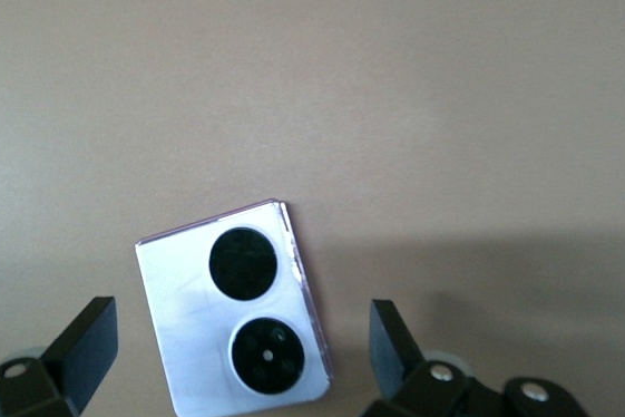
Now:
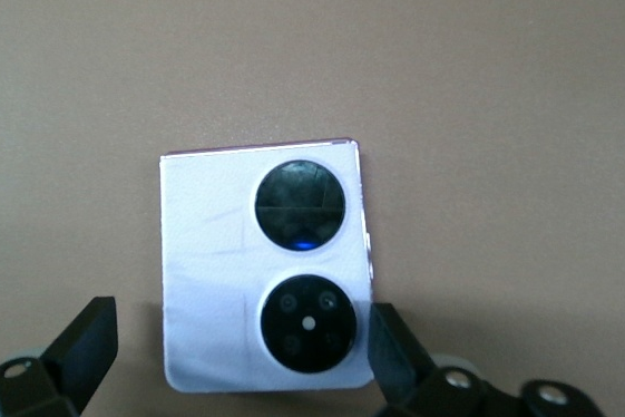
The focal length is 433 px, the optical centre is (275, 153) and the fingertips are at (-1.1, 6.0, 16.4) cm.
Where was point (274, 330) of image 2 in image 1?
[243, 364]
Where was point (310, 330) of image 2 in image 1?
[270, 361]
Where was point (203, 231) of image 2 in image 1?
[177, 298]
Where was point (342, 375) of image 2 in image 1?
[302, 390]
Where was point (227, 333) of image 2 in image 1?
[211, 373]
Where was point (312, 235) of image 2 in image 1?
[257, 286]
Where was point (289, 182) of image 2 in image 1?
[231, 246]
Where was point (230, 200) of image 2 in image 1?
[191, 269]
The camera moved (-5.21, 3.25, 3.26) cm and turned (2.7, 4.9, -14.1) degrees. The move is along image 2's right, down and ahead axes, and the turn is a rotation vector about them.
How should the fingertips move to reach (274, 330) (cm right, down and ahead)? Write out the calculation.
Match in image 1: (243, 364)
Lens distortion: small
With the camera's turn undone = (243, 364) rotated by (-2.7, -4.9, 14.1) degrees = (149, 374)
Disparity in x = 149 - 274 = -125 px
Pixels from centre = 149 - 275 = -126 px
Depth = (focal length * move right - pixels from centre * move ahead) / disparity = (433 * (-5.21) - (-126) * 3.26) / (-125) = (-2255.93 - (-410.76)) / (-125) = -1845.17 / (-125) = 14.8 cm
Right of the camera = (x - centre x) * depth / focal length = (274 - 275) * 14.8 / 433 = 0.0 cm
Down from the camera = (y - centre y) * depth / focal length = (330 - 153) * 14.8 / 433 = 6.0 cm
From the fingertips = (right, down, depth) - fingertips = (0.0, 6.0, 14.8) - (-1.1, 6.0, 16.4) = (1.1, 0.0, -1.6) cm
If I closed now, would that point be between the fingertips? yes
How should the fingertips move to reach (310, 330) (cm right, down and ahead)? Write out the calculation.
Match in image 1: (270, 361)
Lens distortion: small
With the camera's turn undone = (270, 361) rotated by (-2.7, -4.9, 14.1) degrees = (178, 376)
Disparity in x = 178 - 310 = -132 px
Pixels from centre = 178 - 275 = -97 px
Depth = (focal length * move right - pixels from centre * move ahead) / disparity = (433 * (-5.21) - (-97) * 3.26) / (-132) = (-2255.93 - (-316.22)) / (-132) = -1939.71 / (-132) = 14.7 cm
Right of the camera = (x - centre x) * depth / focal length = (310 - 275) * 14.7 / 433 = 1.2 cm
Down from the camera = (y - centre y) * depth / focal length = (330 - 153) * 14.7 / 433 = 6.0 cm
From the fingertips = (right, down, depth) - fingertips = (1.2, 6.0, 14.7) - (-1.1, 6.0, 16.4) = (2.3, 0.0, -1.7) cm
If I closed now, would that point be between the fingertips? maybe
